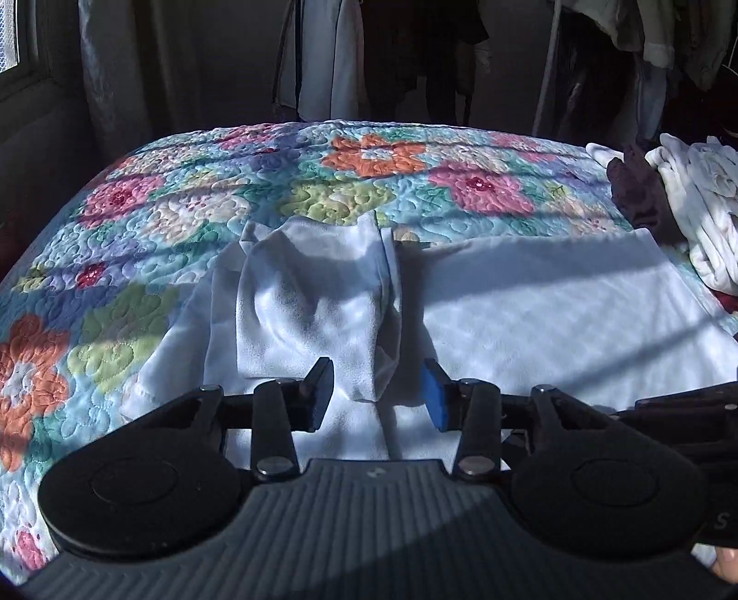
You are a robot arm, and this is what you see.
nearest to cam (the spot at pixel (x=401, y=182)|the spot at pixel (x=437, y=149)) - The spot at pixel (x=401, y=182).
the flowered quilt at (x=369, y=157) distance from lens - 53.4 centimetres.
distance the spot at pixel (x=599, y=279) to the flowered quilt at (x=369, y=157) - 38.8 centimetres.
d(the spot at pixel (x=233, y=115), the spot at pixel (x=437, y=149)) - 82.5 centimetres.
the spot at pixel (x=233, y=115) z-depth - 101.7 centimetres.
